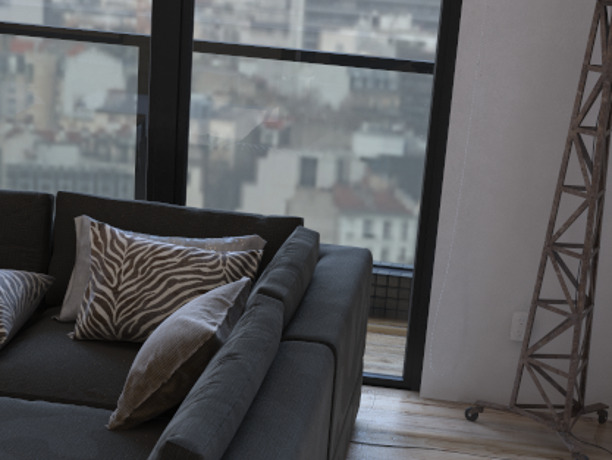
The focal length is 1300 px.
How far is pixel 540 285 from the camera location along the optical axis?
4.16m

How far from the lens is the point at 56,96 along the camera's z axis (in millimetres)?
4546

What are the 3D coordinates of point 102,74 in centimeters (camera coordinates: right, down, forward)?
(-69, -52, 450)

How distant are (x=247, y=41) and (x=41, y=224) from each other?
3.07ft

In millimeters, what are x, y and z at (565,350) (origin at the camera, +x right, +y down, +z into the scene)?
(887, 410, 4409)

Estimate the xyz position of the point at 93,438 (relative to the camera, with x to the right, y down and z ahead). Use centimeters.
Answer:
(-50, 49, 305)

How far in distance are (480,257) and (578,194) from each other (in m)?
0.50

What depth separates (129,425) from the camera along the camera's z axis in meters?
3.14

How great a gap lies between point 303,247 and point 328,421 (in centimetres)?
62

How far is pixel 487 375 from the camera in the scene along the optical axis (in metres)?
4.47

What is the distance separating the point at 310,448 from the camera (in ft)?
9.30

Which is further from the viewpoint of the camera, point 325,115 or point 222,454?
point 325,115

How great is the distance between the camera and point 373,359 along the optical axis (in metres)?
4.60

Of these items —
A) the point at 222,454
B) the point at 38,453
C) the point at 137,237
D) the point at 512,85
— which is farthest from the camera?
the point at 512,85

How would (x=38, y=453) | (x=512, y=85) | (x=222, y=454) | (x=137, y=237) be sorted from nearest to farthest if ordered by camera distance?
(x=222, y=454) < (x=38, y=453) < (x=137, y=237) < (x=512, y=85)

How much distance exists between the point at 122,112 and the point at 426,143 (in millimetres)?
1046

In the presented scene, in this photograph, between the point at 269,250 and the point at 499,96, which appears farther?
the point at 499,96

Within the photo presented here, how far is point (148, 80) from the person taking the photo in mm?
4488

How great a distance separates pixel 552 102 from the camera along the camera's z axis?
423 cm

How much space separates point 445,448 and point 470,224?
2.52ft

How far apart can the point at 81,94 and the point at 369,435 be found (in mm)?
1530

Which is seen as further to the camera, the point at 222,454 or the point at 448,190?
the point at 448,190

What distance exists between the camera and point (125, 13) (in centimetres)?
445
